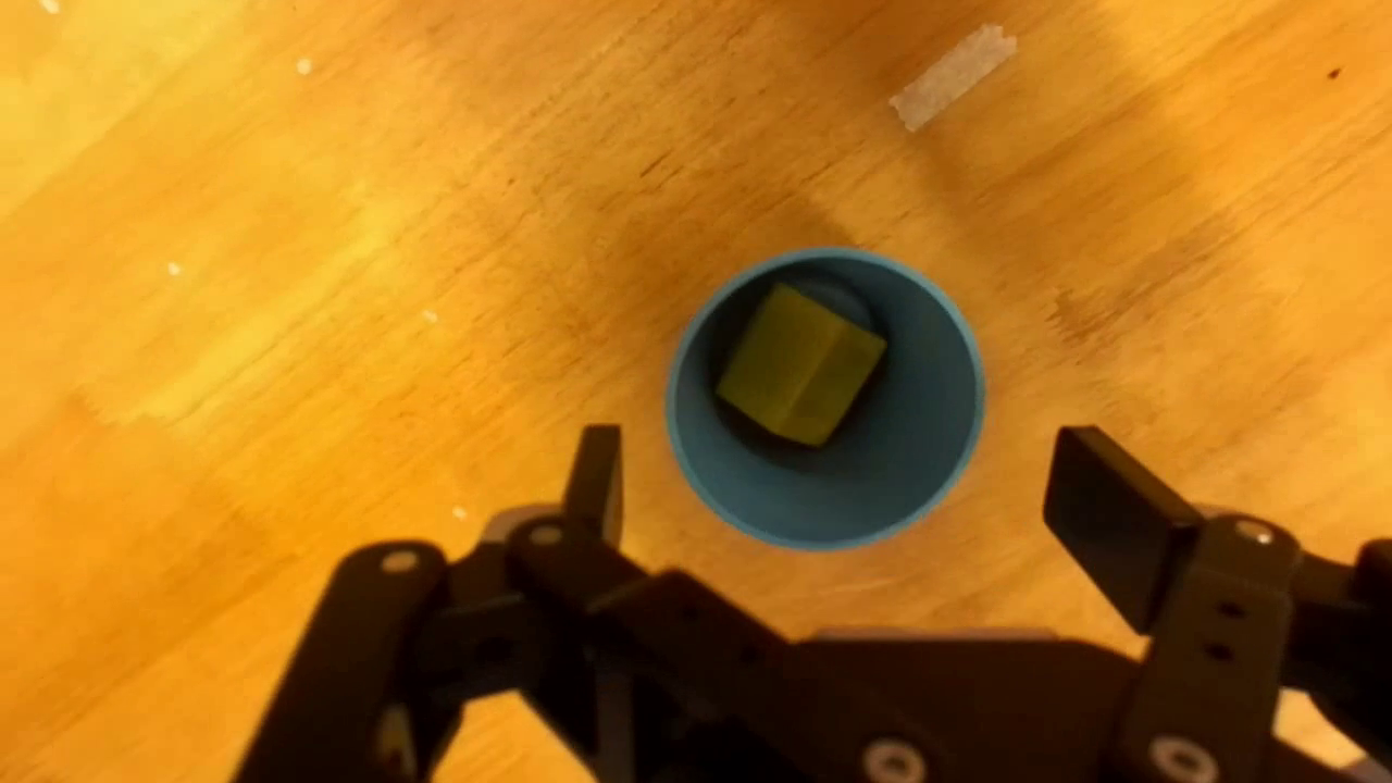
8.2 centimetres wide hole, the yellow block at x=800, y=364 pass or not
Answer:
yes
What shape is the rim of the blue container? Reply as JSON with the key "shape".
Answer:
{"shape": "round"}
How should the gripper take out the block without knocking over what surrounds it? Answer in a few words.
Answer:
Reach straight down, pinch it, lift straight up.
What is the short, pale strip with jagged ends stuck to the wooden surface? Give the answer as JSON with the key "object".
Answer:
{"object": "piece of tape"}
